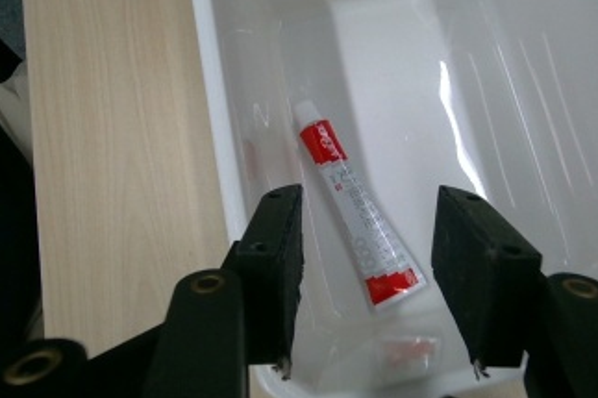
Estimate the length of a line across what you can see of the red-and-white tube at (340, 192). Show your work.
Actual span ~ 13.6 cm
Endpoints: (294, 113), (401, 297)
Apparent span = sqrt((401 - 294)**2 + (297 - 113)**2) = 213 px
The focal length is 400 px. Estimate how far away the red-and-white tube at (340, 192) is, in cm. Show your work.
Distance from the camera = focal length * actual span / apparent span = 400 * 13.6 / 213 = 25.5 cm
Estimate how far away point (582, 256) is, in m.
0.240
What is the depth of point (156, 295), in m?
0.258
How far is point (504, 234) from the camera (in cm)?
7.8
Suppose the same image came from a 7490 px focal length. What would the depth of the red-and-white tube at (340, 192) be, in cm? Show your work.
Distance from the camera = focal length * actual span / apparent span = 7490 * 13.6 / 213 = 478.2 cm
